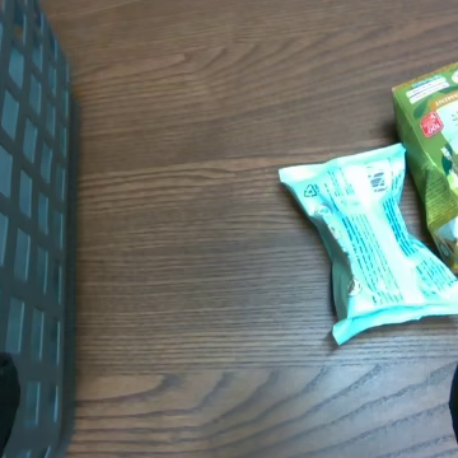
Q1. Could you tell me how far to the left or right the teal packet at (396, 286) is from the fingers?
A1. right by 9.8 centimeters

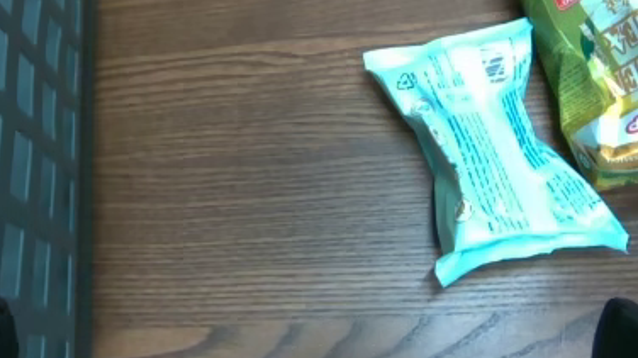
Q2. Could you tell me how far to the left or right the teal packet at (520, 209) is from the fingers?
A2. right by 9.8 centimeters

